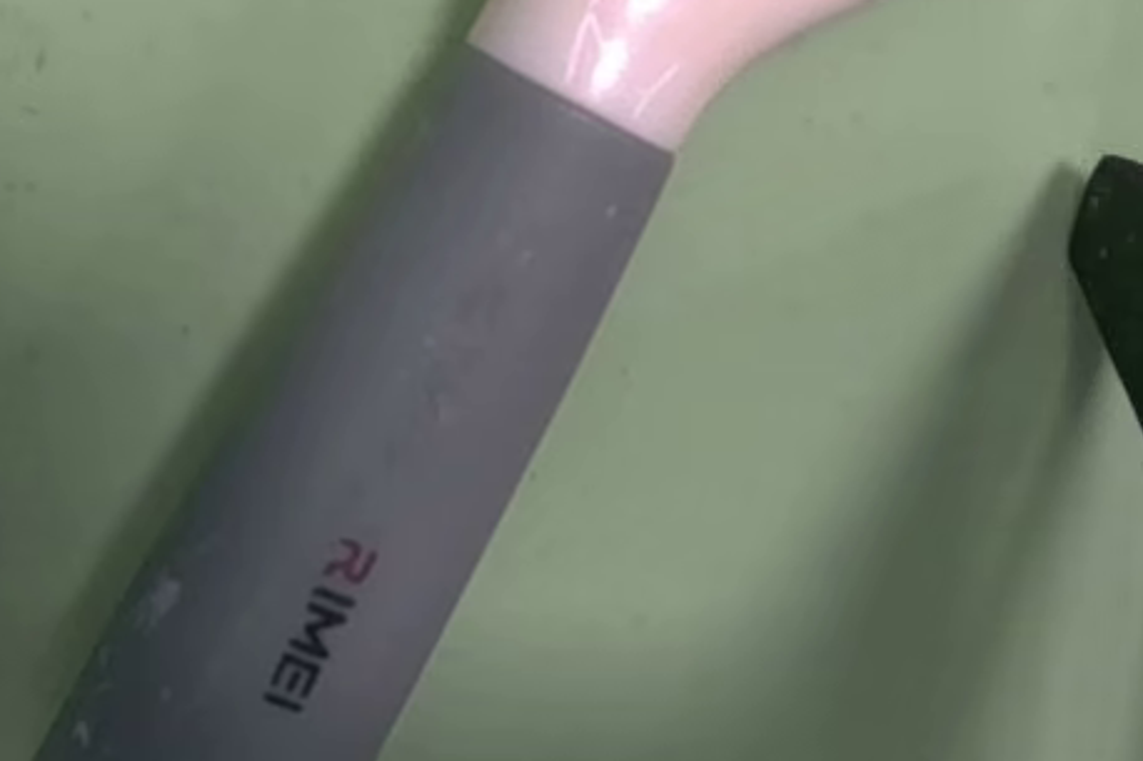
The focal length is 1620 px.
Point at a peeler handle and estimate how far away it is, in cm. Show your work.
Pixel: (275, 627)
Endpoints: (187, 502), (436, 641)
Size in pixels = sqrt((436 - 187)^2 + (641 - 502)^2) = 285 px
True size: about 2.1 cm
Distance = focal length * true size / size in pixels = 1620 * 2.1 / 285 = 11.9 cm
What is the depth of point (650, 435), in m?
0.133
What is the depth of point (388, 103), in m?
0.125
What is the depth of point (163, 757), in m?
0.118
